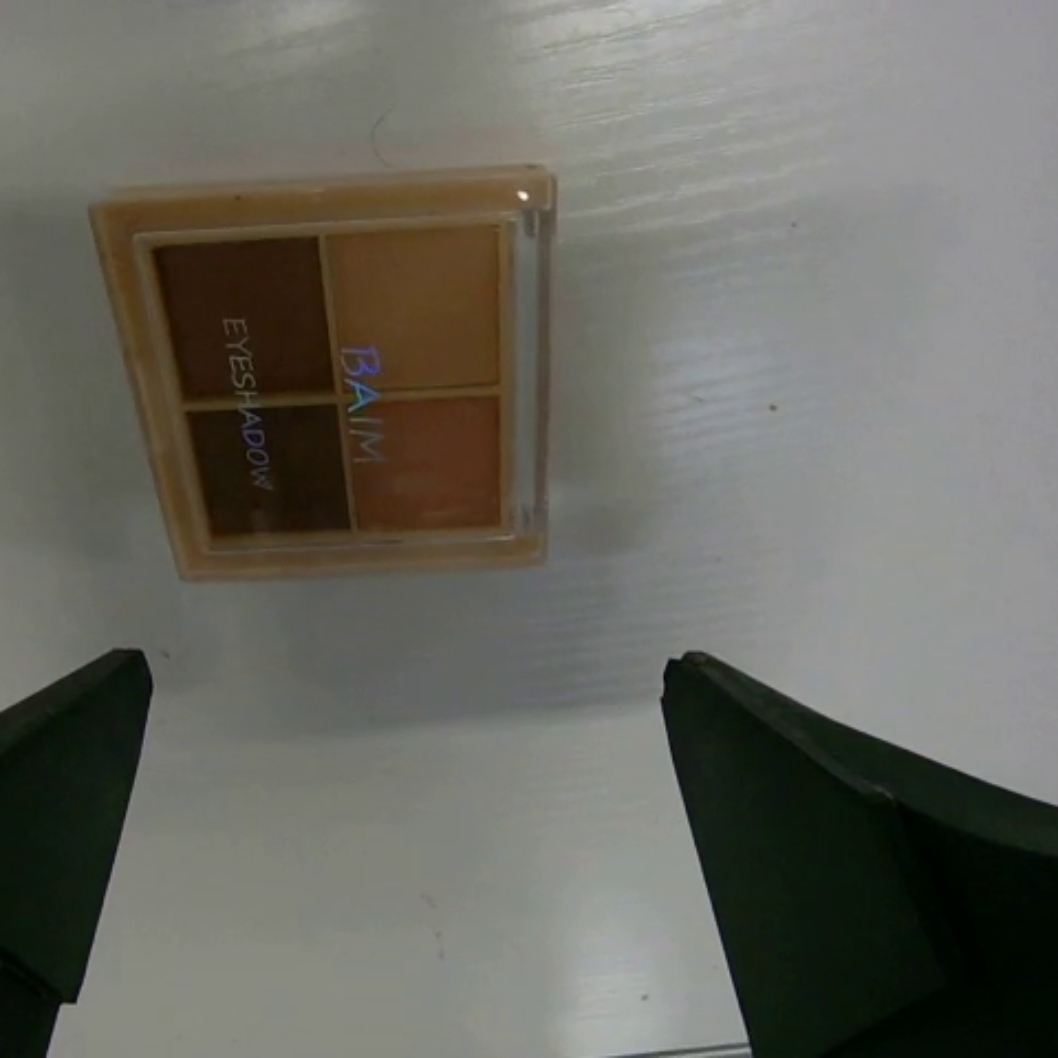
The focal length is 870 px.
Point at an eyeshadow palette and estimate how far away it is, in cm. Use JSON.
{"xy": [338, 340], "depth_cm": 13.7}
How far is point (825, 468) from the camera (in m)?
0.158
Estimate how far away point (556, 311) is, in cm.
14.1
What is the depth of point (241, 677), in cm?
18.6
